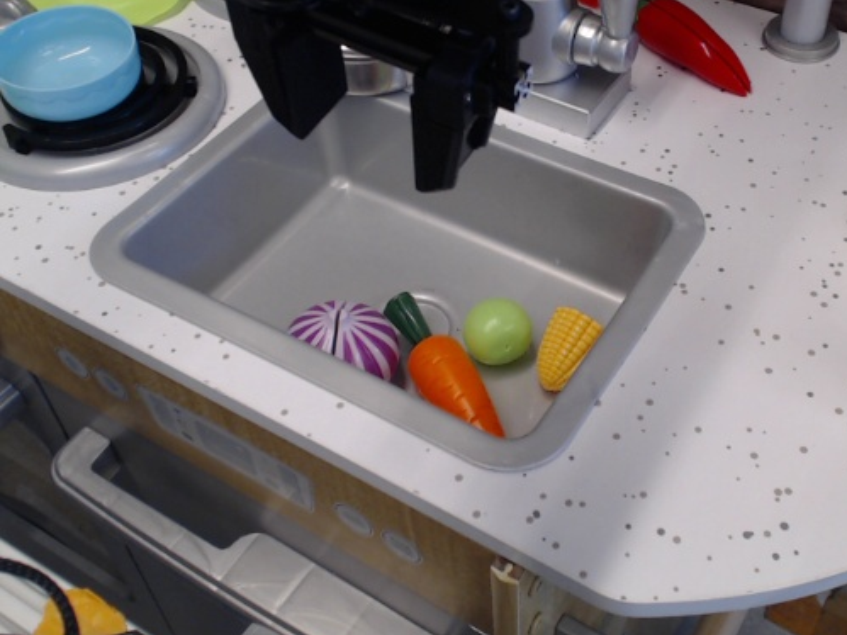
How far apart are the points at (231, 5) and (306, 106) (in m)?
0.044
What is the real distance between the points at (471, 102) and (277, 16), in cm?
6.3
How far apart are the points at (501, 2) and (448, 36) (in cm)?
1.8
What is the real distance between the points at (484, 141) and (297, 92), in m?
0.059
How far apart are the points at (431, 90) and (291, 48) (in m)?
0.058
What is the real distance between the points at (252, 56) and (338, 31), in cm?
3.0
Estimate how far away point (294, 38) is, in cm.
30.2
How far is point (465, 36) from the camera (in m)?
0.269
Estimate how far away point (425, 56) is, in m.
0.277
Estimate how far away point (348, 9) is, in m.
0.286
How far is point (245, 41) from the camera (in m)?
0.296
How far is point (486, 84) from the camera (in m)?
0.273
